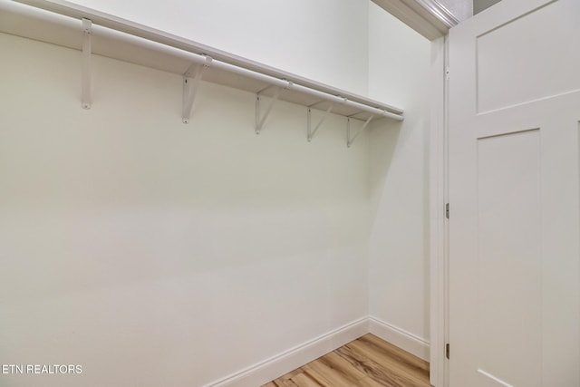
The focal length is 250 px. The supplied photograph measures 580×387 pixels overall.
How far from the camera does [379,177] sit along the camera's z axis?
2.05 m

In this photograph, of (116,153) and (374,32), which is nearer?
(116,153)

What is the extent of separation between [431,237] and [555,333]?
599 mm

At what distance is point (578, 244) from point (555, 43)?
31.8 inches

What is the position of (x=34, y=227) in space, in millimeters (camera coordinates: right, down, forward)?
(-972, 128, 957)

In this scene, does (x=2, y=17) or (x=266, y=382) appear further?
(x=266, y=382)

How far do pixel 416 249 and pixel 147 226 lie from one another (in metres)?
1.71

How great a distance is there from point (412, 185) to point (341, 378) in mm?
1362

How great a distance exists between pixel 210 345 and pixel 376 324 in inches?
53.0

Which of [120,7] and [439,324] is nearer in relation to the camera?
[120,7]

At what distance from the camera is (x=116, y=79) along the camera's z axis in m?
1.10

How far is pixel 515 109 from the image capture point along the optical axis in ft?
3.70

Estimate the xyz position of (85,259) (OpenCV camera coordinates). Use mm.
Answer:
(-848, 274, 1042)

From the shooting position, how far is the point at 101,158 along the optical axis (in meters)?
1.07

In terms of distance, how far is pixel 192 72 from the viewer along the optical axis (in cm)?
120

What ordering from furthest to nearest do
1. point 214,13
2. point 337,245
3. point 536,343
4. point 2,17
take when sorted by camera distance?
point 337,245 > point 214,13 > point 536,343 > point 2,17

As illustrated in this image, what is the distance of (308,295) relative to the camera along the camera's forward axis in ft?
5.65

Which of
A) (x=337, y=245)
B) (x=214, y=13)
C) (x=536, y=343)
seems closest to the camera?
(x=536, y=343)

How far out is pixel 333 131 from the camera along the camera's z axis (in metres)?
1.89

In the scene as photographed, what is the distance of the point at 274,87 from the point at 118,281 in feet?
3.99

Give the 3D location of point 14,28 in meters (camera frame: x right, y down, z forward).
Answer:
(-0.98, -0.58, 0.89)

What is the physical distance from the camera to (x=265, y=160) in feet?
5.04

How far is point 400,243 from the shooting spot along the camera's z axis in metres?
1.90
